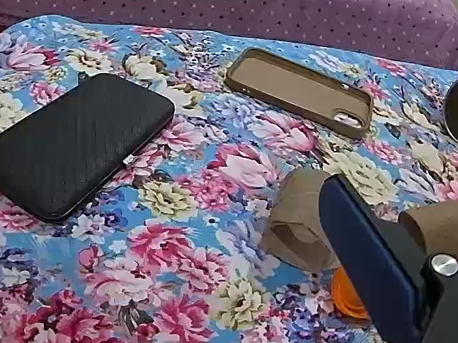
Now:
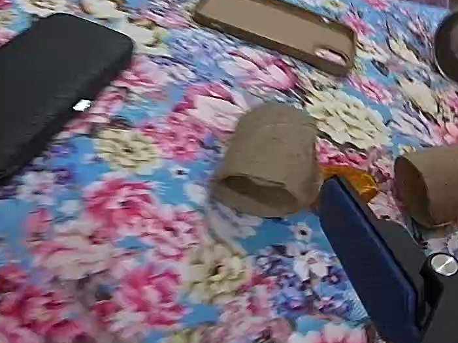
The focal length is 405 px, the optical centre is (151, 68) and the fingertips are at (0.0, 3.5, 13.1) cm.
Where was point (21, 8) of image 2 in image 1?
[69, 65]
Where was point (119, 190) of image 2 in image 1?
[160, 234]
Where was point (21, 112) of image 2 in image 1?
[74, 161]
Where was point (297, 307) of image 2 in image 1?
[306, 336]
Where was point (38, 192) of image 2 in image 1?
[90, 232]
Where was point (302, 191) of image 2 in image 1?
[316, 229]
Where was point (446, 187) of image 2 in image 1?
[443, 240]
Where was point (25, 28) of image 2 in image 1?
[75, 85]
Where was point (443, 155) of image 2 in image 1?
[443, 210]
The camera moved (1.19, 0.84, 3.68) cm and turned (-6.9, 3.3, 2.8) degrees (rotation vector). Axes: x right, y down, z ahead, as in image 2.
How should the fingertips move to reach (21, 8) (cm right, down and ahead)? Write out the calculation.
Same point in image 1: (69, 65)
Lens distortion: too large to triangulate
Estimated depth ≈ 33.1 cm
Right of the camera ≈ -11.1 cm
Down from the camera ≈ -5.1 cm
From the fingertips = (right, down, depth) − fingertips = (-11.1, -5.1, 33.1) − (0.0, 3.5, 13.1) = (-11.1, -8.6, 20.0) cm
Between the fingers? no
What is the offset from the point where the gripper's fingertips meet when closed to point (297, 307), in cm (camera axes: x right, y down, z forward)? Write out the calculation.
Same point in image 1: (306, 336)
Lens distortion: too large to triangulate
Estimated depth ≈ 15.0 cm
Right of the camera ≈ 6.6 cm
Down from the camera ≈ 10.8 cm
From the fingertips = (right, down, depth) − fingertips = (6.6, 10.8, 15.0) − (0.0, 3.5, 13.1) = (6.6, 7.3, 1.9) cm
Between the fingers? no
